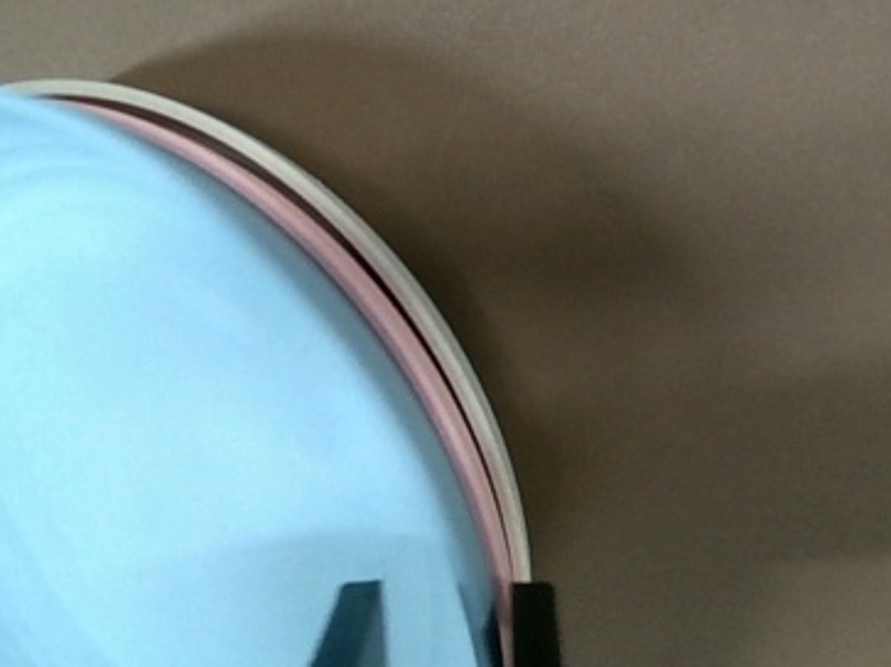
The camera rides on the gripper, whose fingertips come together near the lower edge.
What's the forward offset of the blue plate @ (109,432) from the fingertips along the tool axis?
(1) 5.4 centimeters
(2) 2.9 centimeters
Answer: (1) 5.4 centimeters
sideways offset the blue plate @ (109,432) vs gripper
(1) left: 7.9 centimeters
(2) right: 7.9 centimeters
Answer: (1) left: 7.9 centimeters
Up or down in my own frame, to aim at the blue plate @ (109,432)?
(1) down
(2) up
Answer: (2) up
